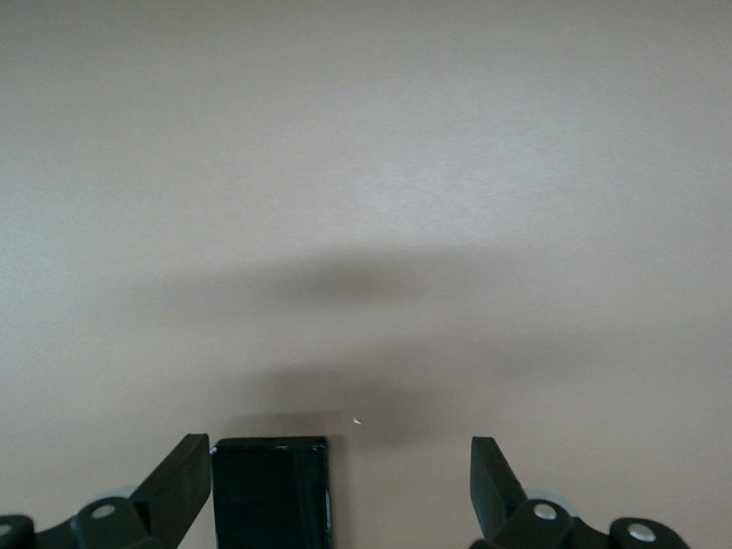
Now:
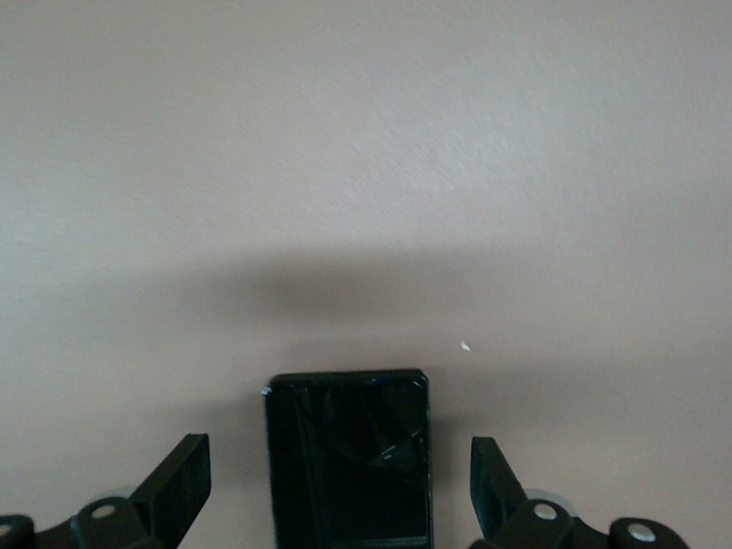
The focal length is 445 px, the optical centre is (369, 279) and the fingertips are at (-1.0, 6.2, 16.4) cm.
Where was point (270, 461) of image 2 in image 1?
[214, 511]
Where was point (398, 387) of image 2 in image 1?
[305, 453]
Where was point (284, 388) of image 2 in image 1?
[224, 450]
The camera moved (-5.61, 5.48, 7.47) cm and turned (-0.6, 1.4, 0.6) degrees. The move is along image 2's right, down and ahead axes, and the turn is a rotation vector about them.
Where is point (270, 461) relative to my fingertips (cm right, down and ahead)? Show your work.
Match in image 1: (214, 511)
Lens distortion: small
With the camera's turn undone = (214, 511) rotated by (0.6, -1.4, -0.6) degrees = (205, 509)
Parallax in x = 205 - 270 = -65 px
Pixels from centre = 205 - 369 = -164 px
Depth = (focal length × move right - pixels from centre × move ahead) / parallax = (445 × (-5.61) - (-164) × 7.47) / (-65) = (-2496.45 - (-1225.08)) / (-65) = -1271.37 / (-65) = 19.6 cm
Right of the camera = (x - centre x) × depth / focal length = (270 - 369) × 19.6 / 445 = -4.4 cm
Down from the camera = (y - centre y) × depth / focal length = (461 - 279) × 19.6 / 445 = 8.0 cm
From the fingertips = (right, down, depth) - fingertips = (-4.4, 8.0, 19.6) - (-1.0, 6.2, 16.4) = (-3.4, 1.8, 3.2) cm
Would the fingertips close on that exact spot? no
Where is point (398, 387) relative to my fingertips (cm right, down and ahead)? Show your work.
Match in image 1: (305, 453)
Lens distortion: small
With the camera's turn undone = (305, 453) rotated by (0.6, -1.4, -0.6) degrees = (296, 449)
Parallax in x = 296 - 398 = -102 px
Pixels from centre = 296 - 369 = -73 px
Depth = (focal length × move right - pixels from centre × move ahead) / parallax = (445 × (-5.61) - (-73) × 7.47) / (-102) = (-2496.45 - (-545.31)) / (-102) = -1951.14 / (-102) = 19.1 cm
Right of the camera = (x - centre x) × depth / focal length = (398 - 369) × 19.1 / 445 = 1.2 cm
Down from the camera = (y - centre y) × depth / focal length = (387 - 279) × 19.1 / 445 = 4.6 cm
From the fingertips = (right, down, depth) - fingertips = (1.2, 4.6, 19.1) - (-1.0, 6.2, 16.4) = (2.2, -1.6, 2.7) cm
Would the fingertips close on that exact spot? no
